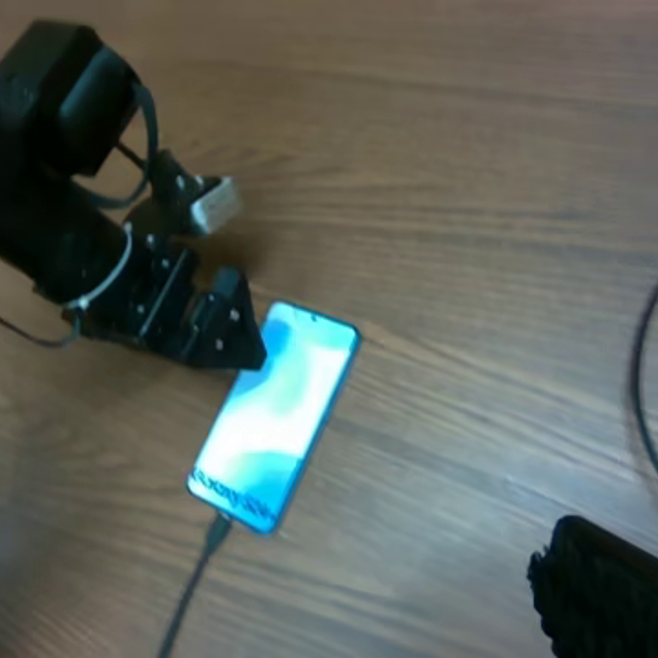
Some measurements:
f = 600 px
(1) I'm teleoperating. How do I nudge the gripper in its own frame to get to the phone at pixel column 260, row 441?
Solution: left 0.002 m, down 0.179 m, forward 0.278 m
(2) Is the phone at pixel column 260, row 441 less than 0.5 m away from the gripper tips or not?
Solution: yes
